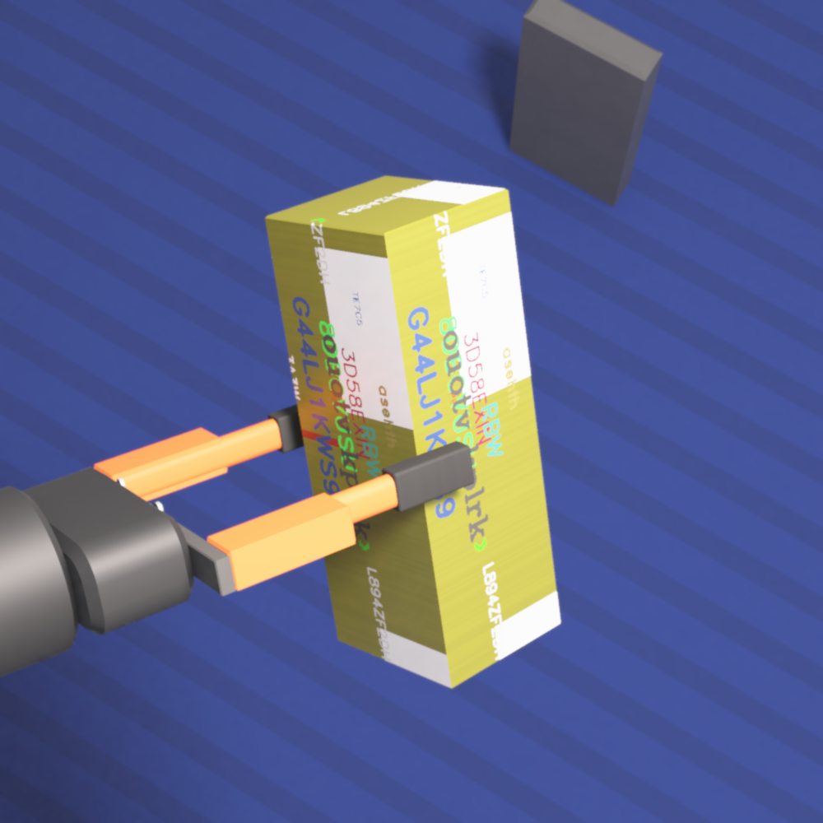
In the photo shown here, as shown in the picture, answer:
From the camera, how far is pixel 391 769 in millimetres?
1562

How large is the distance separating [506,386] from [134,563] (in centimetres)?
17.1

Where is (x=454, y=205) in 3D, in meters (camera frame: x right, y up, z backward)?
(0.016, 0.078, -0.645)

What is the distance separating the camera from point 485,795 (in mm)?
1554

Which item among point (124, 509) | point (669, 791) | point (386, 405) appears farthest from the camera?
point (669, 791)

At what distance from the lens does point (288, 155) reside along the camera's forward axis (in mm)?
1757

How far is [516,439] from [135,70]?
47.68 inches

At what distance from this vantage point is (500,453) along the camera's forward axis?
681 millimetres

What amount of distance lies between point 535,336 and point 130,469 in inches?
41.22

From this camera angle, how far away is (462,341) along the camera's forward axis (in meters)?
0.656

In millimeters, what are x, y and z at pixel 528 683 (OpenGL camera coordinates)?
(109, -254, -1586)

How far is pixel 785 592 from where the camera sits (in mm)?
1611

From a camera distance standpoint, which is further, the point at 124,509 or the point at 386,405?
the point at 386,405

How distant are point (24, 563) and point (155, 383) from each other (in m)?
1.105

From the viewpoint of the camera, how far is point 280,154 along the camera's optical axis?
5.767 feet

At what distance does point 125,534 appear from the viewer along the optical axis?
23.41 inches

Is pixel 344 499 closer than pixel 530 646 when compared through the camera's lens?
Yes

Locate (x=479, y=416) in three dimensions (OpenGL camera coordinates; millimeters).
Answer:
(27, -2, -669)

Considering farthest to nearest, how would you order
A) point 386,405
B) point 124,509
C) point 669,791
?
point 669,791 → point 386,405 → point 124,509

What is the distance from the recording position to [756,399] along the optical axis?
5.482 feet

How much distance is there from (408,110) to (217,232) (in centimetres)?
23.8

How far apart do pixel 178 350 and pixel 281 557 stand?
1110 millimetres

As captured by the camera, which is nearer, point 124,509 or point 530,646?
point 124,509
